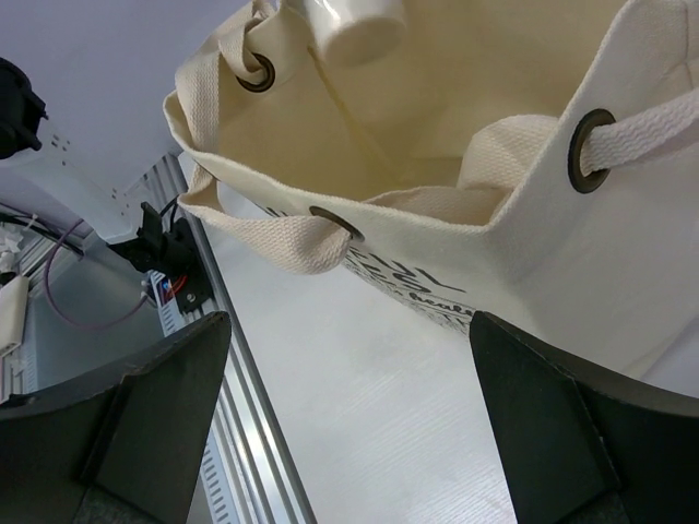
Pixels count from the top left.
How far is the spot at (51, 28) from where the picture was taken in meters? A rough figure will do. Digits only. Answer: 0.68
How far is the spot at (379, 67) from where the picture was taken in meters? A rough figure will do. Digits only. Answer: 0.39
How far is the spot at (458, 370) from where the picture was taken in meters? A rough figure will do. Digits only. Answer: 0.49
How far is the spot at (152, 111) from where the picture was taken in meters? A rough figure will do. Digits only. Answer: 0.86
How far is the spot at (643, 43) from where the picture was taken in meters? A rough figure will do. Digits only. Answer: 0.14
